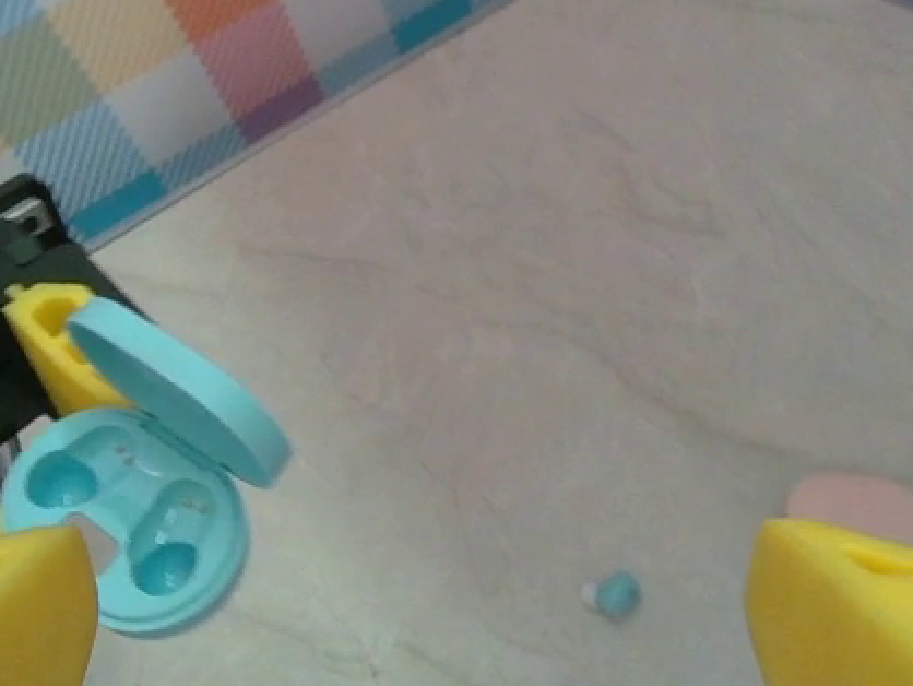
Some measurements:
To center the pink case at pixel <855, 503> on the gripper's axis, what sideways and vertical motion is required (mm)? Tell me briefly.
The gripper should go 206 millimetres right and 209 millimetres down.

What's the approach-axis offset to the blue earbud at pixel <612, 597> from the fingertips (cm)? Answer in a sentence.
The fingertips would come level with the blue earbud at pixel <612, 597> after a forward move of 22.5 centimetres.

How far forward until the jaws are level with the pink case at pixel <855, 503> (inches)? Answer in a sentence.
To be level with the pink case at pixel <855, 503>, the gripper must still advance 9.2 inches.

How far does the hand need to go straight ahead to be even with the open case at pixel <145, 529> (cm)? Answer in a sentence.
For the fingertips to be even with the open case at pixel <145, 529>, the arm must advance 7.0 centimetres.

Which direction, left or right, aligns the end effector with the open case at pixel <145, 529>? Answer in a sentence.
To center on the open case at pixel <145, 529>, the arm must translate left.

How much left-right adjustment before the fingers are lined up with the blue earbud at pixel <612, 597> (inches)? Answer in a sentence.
The lateral offset of the blue earbud at pixel <612, 597> from the gripper fingertips is 3.8 inches right.

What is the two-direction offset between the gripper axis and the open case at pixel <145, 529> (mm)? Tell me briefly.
Move the gripper 58 millimetres left and 64 millimetres down.

